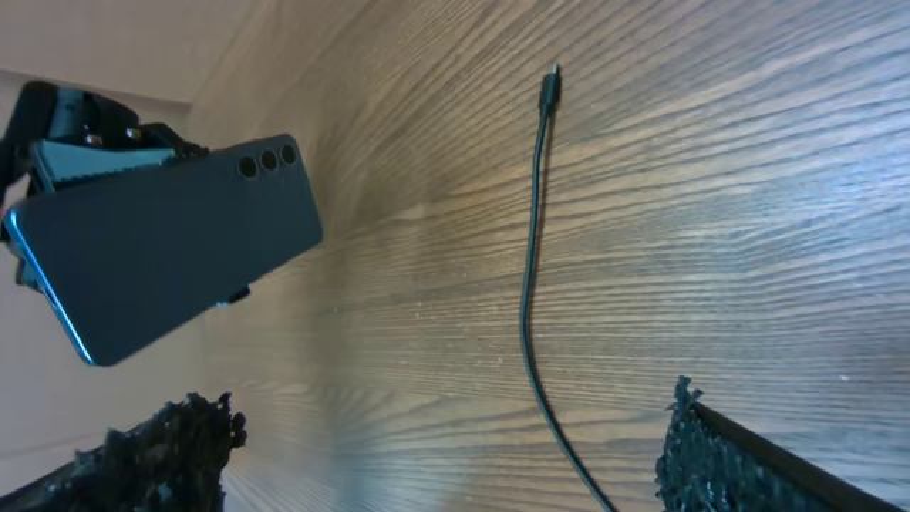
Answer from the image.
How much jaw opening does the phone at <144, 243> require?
2.9 in

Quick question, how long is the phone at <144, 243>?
6.1 in

